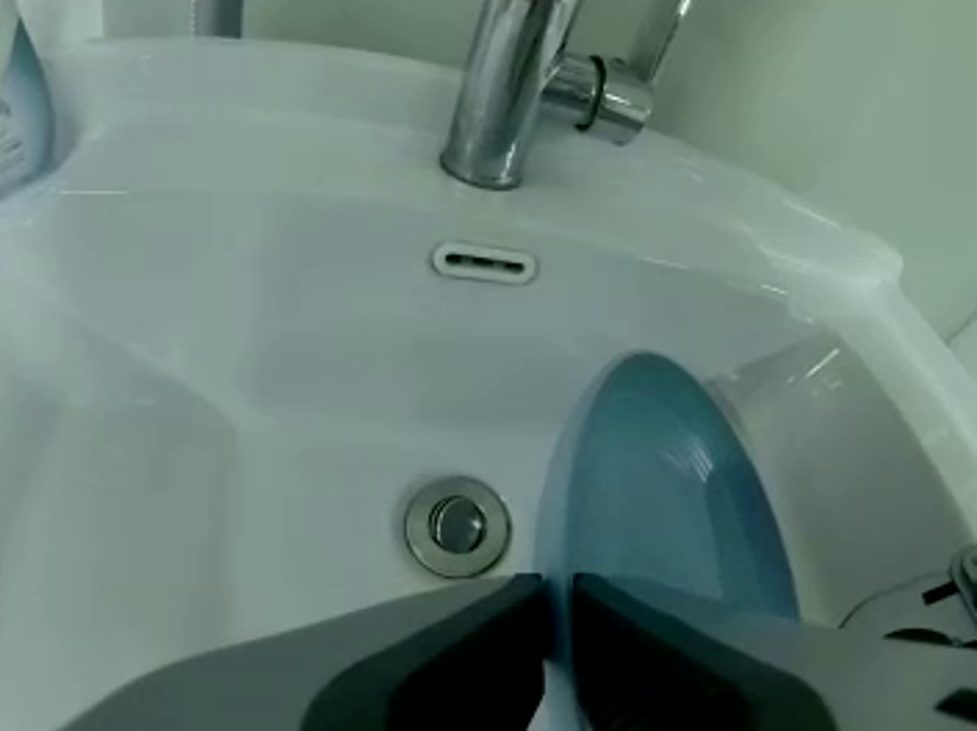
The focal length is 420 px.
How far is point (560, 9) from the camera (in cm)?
15.6
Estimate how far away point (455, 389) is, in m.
0.251
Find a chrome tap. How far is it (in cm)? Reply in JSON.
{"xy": [524, 78], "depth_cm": 17.7}
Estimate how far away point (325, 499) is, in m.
0.217
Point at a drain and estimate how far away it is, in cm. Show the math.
Position in the image: (455, 521)
Edges: (405, 527), (507, 527)
Size in pixels = 507 - 405 = 102 px
Actual size ≈ 6.1 cm
Depth = focal length × actual size / size in pixels = 420 × 6.1 / 102 = 25.1 cm
